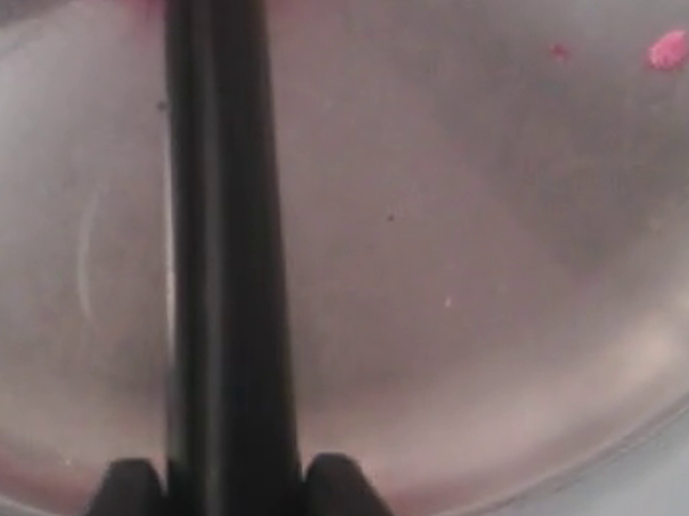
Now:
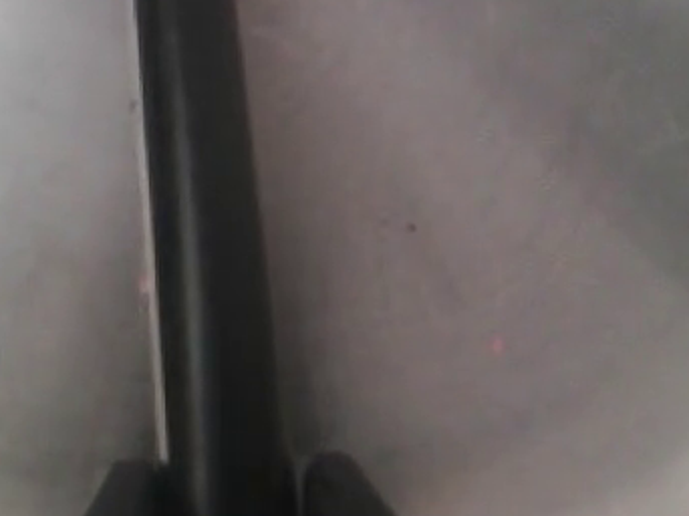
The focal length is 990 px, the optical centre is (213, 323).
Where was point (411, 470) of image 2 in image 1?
[396, 410]
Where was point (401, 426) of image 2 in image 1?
[390, 378]
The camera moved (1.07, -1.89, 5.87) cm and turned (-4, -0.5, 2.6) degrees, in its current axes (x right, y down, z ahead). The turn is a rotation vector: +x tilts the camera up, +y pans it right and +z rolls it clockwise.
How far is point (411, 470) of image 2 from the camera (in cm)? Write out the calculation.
Same point in image 1: (396, 410)
Lens distortion: small
Corrected for the turn = (396, 410) rotated by (4, 0.5, -2.6) degrees = (407, 332)
Parallax in y = 332 - 470 = -138 px
Pixels from centre = 332 - 323 = 9 px
Depth = (focal length * move down - pixels from centre * move ahead) / parallax = (990 * (-1.89) - 9 * 5.87) / (-138) = (-1871.1 - 52.83) / (-138) = -1923.93 / (-138) = 13.9 cm
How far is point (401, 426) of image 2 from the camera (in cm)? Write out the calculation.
Same point in image 1: (390, 378)
Lens distortion: small
Corrected for the turn = (390, 378) rotated by (4, 0.5, -2.6) degrees = (399, 301)
Parallax in y = 301 - 426 = -125 px
Pixels from centre = 301 - 323 = -22 px
Depth = (focal length * move down - pixels from centre * move ahead) / parallax = (990 * (-1.89) - (-22) * 5.87) / (-125) = (-1871.1 - (-129.14)) / (-125) = -1741.96 / (-125) = 13.9 cm
